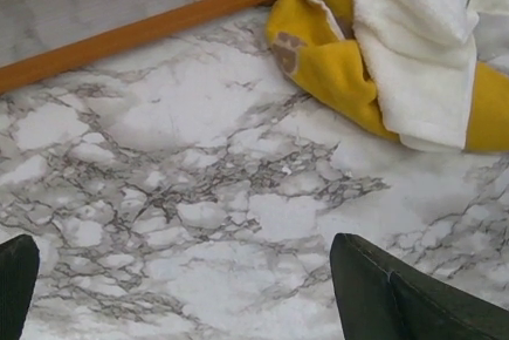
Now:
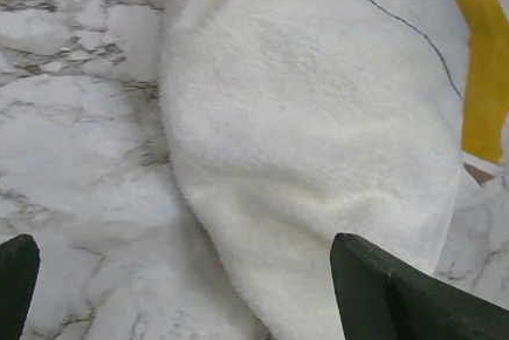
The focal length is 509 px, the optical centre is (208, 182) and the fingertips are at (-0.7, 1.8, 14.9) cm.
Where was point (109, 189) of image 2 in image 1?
[252, 315]
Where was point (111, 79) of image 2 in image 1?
[252, 242]
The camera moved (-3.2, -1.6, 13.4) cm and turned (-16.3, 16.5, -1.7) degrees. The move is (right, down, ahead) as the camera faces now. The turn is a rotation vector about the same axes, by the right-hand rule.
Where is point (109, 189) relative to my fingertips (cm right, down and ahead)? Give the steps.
Same point in image 1: (252, 315)
Lens distortion: small
Corrected for the turn = (252, 315) rotated by (16.3, -16.5, 1.7) degrees = (102, 166)
Disparity in y = 166 - 189 = -23 px
Pixels from centre = 166 - 182 = -16 px
Depth = (focal length · move down - pixels from centre · move ahead) / disparity = (509 · (-1.6) - (-16) · 13.4) / (-23) = (-814.4 - (-214.4)) / (-23) = -600 / (-23) = 26.1 cm
Right of the camera = (x - centre x) · depth / focal length = (109 - 208) · 26.1 / 509 = -5.1 cm
Down from the camera = (y - centre y) · depth / focal length = (189 - 182) · 26.1 / 509 = 0.4 cm
From the fingertips = (right, down, depth) - fingertips = (-5.1, 0.4, 26.1) - (-0.7, 1.8, 14.9) = (-4.4, -1.4, 11.2) cm
If I closed now, would that point be between the fingertips? no
